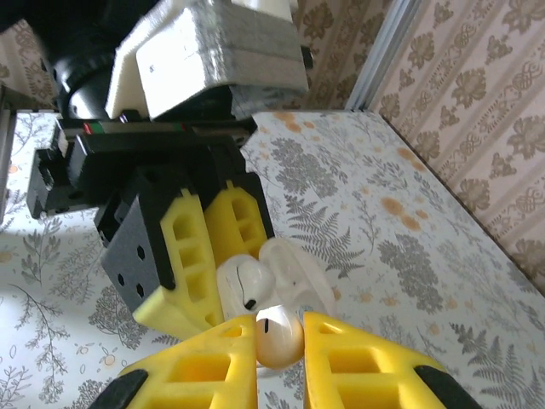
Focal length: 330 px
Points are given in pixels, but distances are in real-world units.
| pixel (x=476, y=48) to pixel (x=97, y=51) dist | 64.8 cm. |
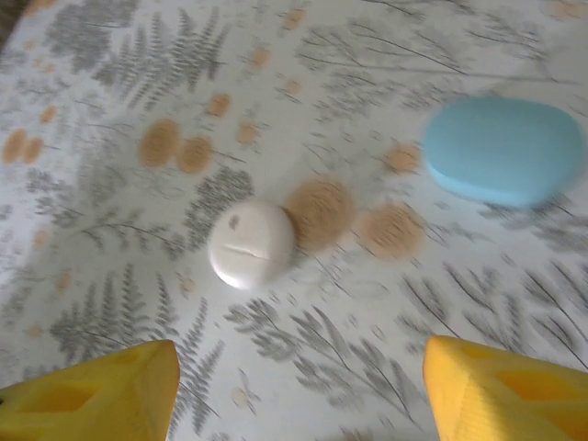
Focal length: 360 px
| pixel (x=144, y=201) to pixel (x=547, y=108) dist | 24.3 cm. |
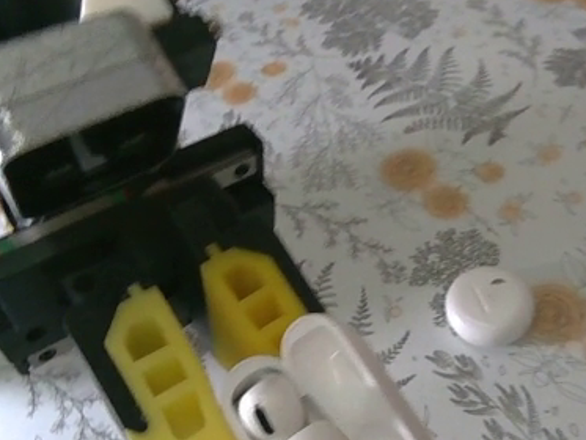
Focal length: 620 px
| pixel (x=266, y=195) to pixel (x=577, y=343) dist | 21.3 cm. |
